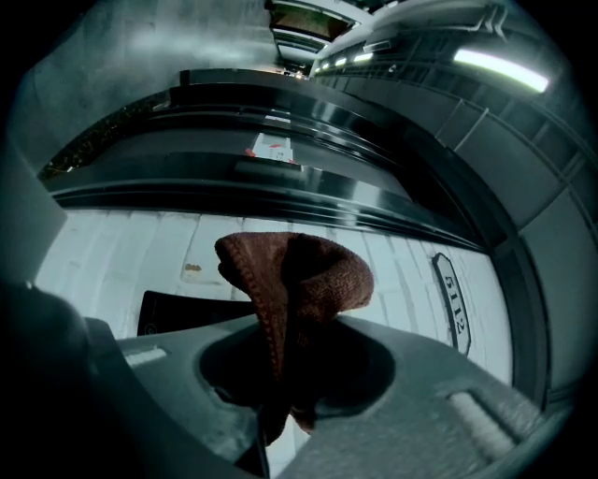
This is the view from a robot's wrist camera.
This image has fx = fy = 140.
What's the distance to the spot at pixel column 344, row 140 from the camera position? A rough figure will do.
Answer: Approx. 92 cm
nearer the camera? the spot at pixel column 207, row 255 or the spot at pixel column 223, row 254
Answer: The spot at pixel column 223, row 254
What is the depth value of the spot at pixel column 348, row 284? A rough figure will do.
Answer: Approx. 9 cm
Does the gap between the lens and the spot at pixel column 348, row 161 exceed 200 cm? True or false?
Answer: False
Estimate the real-world distance between the spot at pixel column 207, row 255 and the spot at pixel column 308, row 130. A rough figure will do.
Answer: Approx. 106 cm
